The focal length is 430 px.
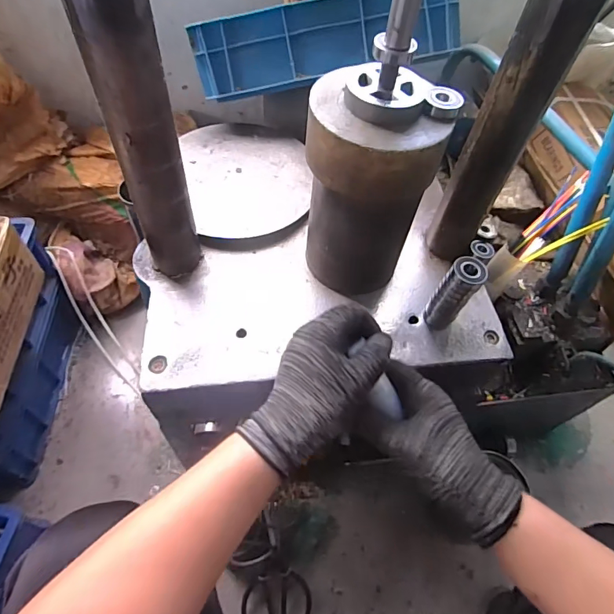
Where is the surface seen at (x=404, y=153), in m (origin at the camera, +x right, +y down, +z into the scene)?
(0.089, -0.142, 0.372)

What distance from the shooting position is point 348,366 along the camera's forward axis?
1.199ft

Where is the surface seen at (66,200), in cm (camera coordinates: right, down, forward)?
(-51.7, -23.8, 91.6)

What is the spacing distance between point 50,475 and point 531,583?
846 millimetres

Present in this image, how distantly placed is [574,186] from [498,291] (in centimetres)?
19.1

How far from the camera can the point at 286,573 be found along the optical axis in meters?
0.797

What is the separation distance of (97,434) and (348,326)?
0.749 m

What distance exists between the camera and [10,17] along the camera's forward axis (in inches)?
31.78

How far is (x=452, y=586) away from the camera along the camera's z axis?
816 millimetres

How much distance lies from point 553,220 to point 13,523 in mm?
926

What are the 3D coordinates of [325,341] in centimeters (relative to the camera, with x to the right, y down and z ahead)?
(1.6, 2.5, 37.1)

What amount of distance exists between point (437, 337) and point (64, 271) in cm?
76.5

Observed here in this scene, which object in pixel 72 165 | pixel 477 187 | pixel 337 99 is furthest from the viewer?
pixel 72 165

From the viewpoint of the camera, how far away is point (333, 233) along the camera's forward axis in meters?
0.507

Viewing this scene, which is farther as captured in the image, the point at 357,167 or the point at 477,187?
the point at 477,187

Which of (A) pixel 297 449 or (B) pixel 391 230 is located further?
(B) pixel 391 230

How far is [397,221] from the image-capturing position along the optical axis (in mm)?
518

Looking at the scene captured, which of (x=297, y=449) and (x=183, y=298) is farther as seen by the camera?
(x=183, y=298)

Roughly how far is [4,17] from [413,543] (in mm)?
1292

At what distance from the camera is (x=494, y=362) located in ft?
1.843

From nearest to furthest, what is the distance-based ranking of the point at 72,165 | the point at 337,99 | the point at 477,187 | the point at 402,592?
1. the point at 337,99
2. the point at 477,187
3. the point at 402,592
4. the point at 72,165

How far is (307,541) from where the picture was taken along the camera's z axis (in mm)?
833

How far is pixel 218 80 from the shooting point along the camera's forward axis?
670mm
